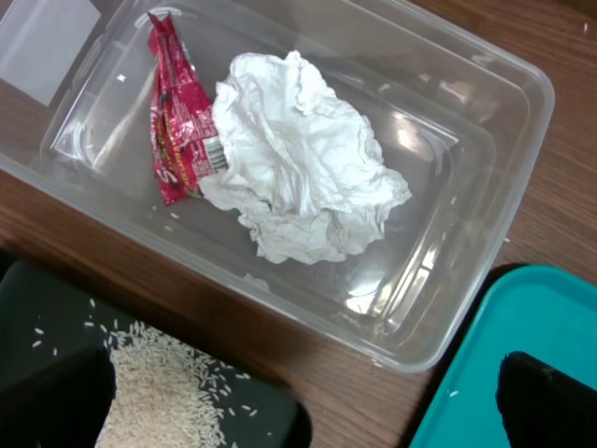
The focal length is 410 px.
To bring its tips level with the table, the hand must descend 22.3 centimetres.
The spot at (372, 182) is 3.0 centimetres above the table.
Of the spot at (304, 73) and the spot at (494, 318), the spot at (494, 318) is lower.
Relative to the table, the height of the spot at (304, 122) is 3.3 centimetres.
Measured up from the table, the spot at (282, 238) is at 2.0 centimetres.
